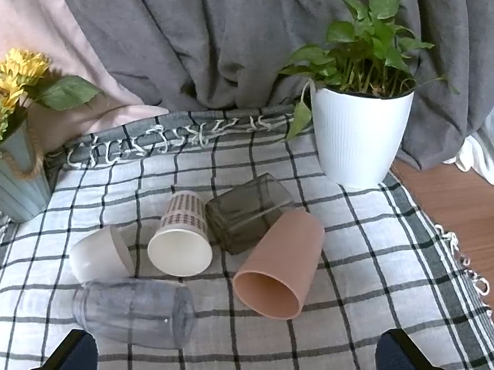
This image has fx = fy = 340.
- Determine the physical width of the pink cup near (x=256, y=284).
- 6.7 cm
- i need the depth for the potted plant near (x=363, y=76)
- 39.0 cm
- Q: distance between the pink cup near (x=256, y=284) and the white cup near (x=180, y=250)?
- 9.4 cm
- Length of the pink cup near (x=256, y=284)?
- 12.1 cm
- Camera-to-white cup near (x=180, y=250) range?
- 37.8 cm
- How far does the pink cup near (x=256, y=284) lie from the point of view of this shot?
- 36.4 cm
